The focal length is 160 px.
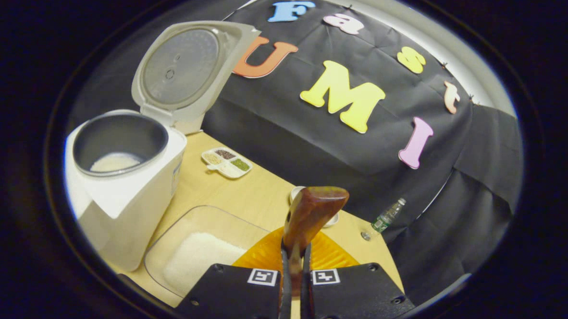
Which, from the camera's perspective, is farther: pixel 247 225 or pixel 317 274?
pixel 247 225

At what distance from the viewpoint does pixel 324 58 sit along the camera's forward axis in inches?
23.59

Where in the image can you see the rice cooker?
[124,183]

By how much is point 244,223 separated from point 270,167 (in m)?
0.43

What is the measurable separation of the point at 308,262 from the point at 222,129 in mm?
740

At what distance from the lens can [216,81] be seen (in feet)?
0.70

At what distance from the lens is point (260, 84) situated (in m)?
0.65

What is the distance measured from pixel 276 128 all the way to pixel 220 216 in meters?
0.50

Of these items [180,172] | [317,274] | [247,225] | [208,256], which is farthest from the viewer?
[180,172]

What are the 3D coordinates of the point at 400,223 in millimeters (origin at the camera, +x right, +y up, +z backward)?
(761, -471, -710)

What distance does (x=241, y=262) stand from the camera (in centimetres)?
7.5

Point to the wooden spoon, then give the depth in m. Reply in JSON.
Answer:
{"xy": [311, 217], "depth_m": 0.079}

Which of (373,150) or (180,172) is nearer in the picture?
(180,172)

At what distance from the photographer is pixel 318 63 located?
608 mm

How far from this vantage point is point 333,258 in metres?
0.08

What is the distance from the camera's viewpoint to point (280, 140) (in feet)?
2.29

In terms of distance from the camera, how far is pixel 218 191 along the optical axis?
1.243 ft

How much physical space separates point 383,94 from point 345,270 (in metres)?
0.86

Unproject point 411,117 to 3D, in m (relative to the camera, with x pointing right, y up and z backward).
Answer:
(0.692, 0.281, -0.603)
